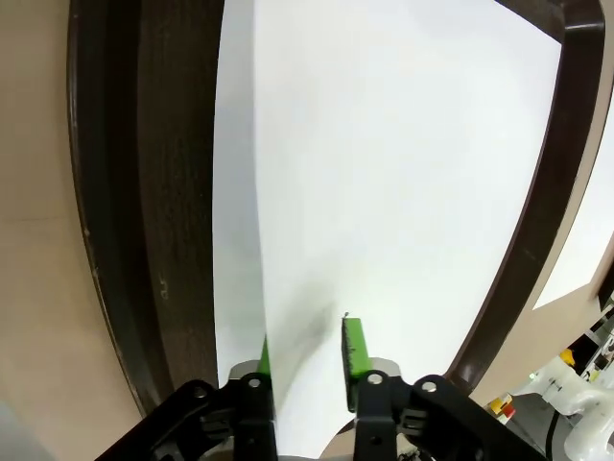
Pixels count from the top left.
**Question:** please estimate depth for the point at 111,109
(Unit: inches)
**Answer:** 3.9

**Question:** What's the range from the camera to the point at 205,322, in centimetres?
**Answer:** 16.2

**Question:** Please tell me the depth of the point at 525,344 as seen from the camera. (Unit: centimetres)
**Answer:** 39.2

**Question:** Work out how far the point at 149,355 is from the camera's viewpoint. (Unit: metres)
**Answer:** 0.154

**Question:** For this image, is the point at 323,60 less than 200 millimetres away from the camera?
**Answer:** Yes

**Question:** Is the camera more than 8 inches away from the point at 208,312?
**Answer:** No

